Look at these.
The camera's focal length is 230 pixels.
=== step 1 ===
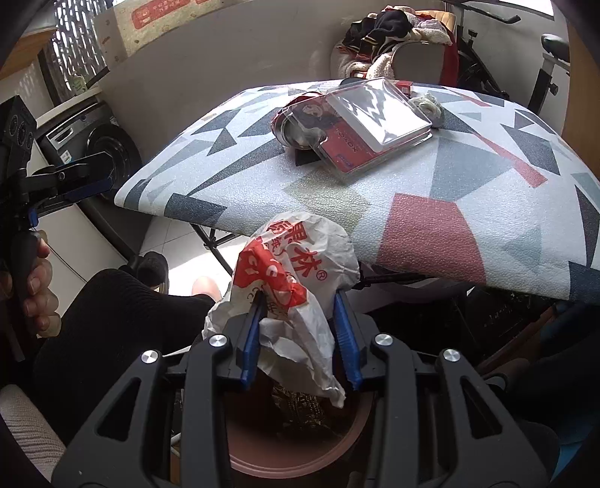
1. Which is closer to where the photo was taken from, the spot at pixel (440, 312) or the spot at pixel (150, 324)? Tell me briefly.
The spot at pixel (150, 324) is in front.
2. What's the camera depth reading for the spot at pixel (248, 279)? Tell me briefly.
About 103 millimetres.
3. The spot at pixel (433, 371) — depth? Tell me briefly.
60 millimetres or so.
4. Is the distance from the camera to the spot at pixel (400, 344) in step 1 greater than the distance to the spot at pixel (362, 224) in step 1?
No
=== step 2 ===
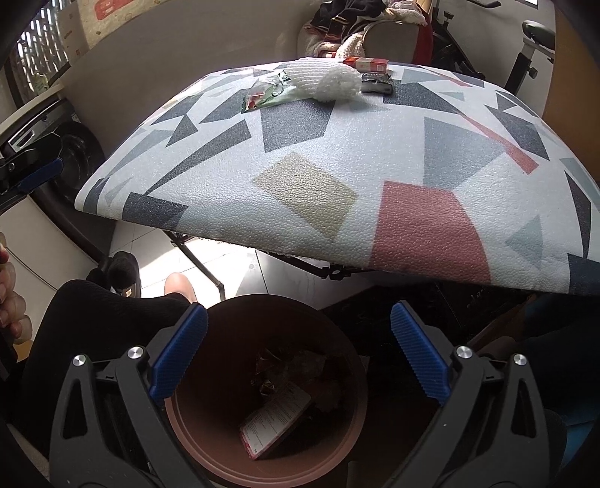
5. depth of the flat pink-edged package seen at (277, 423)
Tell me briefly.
It's 287 millimetres away.
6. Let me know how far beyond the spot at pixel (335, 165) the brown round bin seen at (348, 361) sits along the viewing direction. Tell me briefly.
The gap is 52 millimetres.
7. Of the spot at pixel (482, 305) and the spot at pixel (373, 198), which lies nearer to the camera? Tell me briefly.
Going with the spot at pixel (373, 198).
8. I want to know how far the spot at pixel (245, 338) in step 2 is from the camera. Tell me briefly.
Close to 338 millimetres.
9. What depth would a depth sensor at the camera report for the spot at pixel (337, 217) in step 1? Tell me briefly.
The spot at pixel (337, 217) in step 1 sits about 182 millimetres away.
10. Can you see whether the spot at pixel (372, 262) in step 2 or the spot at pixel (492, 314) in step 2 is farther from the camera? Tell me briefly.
The spot at pixel (492, 314) in step 2 is the more distant one.
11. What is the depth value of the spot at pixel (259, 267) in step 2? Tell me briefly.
That's 724 millimetres.
